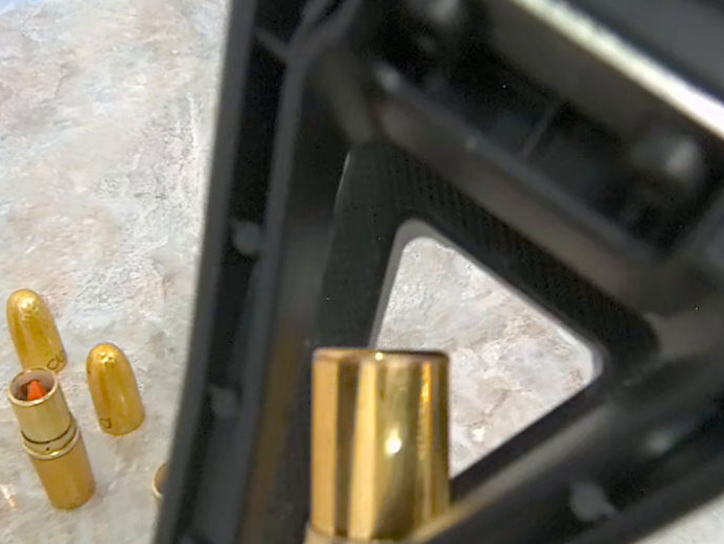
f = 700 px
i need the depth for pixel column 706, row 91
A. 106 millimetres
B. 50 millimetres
B
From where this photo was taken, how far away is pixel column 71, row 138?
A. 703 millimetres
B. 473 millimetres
B
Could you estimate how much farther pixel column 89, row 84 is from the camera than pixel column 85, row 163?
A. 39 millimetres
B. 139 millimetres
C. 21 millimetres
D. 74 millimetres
D
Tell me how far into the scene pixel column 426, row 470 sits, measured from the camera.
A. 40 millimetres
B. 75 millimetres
B
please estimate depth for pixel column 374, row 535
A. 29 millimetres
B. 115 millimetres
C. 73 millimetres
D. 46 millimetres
C
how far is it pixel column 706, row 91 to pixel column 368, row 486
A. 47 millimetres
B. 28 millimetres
A
